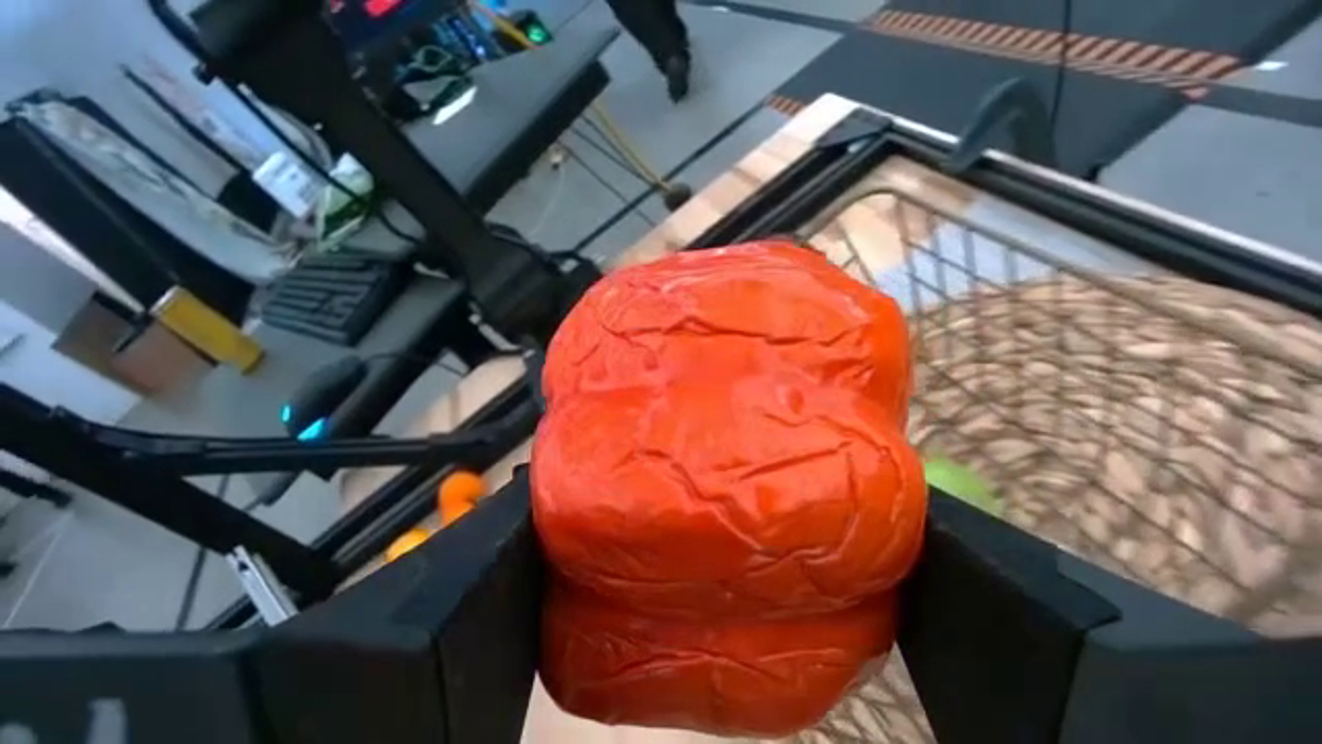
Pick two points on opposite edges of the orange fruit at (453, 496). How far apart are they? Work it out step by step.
Actual size ≈ 4.6 cm
Opposite edges: (438, 507), (481, 478)
Size in pixels = √((481 − 438)² + (507 − 478)²) = 52 px
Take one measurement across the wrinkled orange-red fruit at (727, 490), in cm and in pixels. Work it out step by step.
Actual size ≈ 4.7 cm
Opposite edges: (533, 501), (923, 480)
Size in pixels = √((923 − 533)² + (501 − 480)²) = 391 px
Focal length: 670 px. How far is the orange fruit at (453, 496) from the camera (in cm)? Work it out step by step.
Depth = focal length × actual size / size in pixels = 670 × 4.6 / 52 = 59.3 cm
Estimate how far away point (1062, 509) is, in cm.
35.6
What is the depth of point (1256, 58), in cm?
154.2
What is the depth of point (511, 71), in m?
1.085
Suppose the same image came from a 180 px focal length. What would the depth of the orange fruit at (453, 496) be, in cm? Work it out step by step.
Depth = focal length × actual size / size in pixels = 180 × 4.6 / 52 = 15.9 cm
